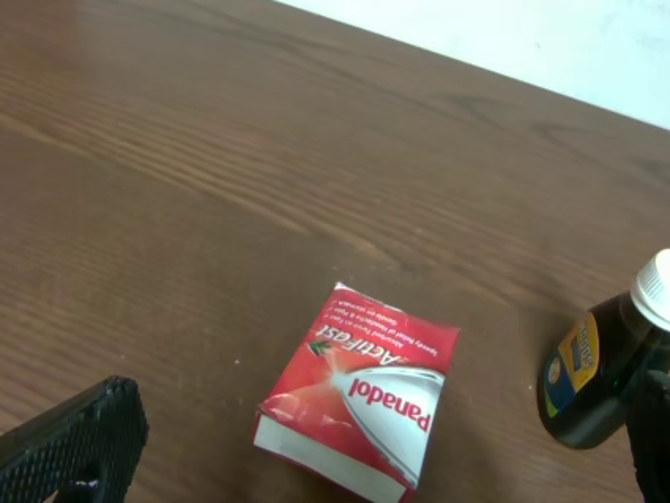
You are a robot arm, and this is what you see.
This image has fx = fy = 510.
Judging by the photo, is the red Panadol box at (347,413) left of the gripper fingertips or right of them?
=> Left.
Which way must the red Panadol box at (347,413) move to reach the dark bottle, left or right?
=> Right.
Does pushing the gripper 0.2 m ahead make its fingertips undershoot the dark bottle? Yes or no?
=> No.
